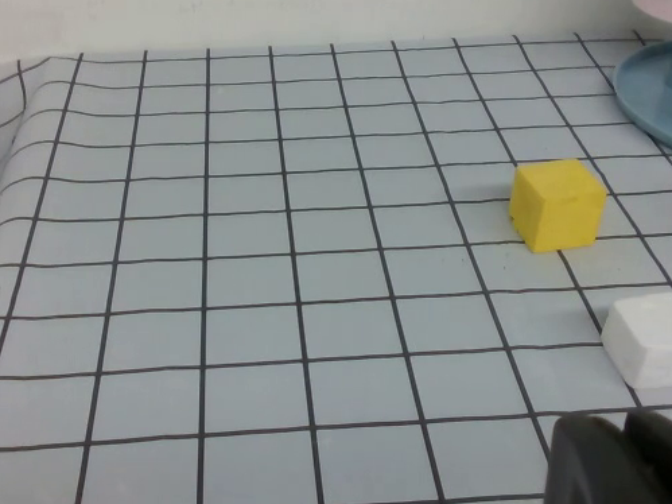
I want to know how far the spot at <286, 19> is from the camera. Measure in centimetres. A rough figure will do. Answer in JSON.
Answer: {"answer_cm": 65}
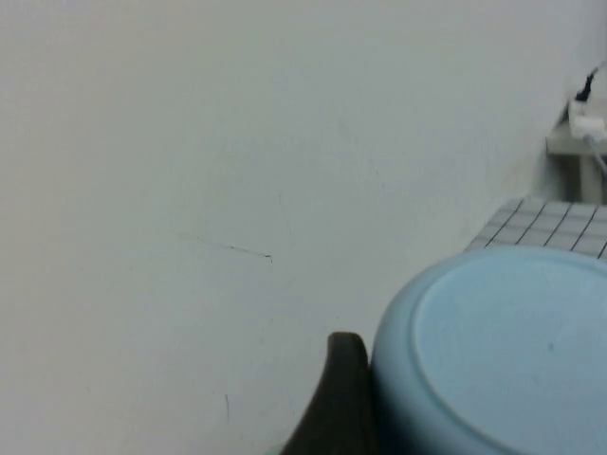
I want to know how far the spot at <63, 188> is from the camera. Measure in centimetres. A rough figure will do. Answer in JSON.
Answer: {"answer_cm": 43}
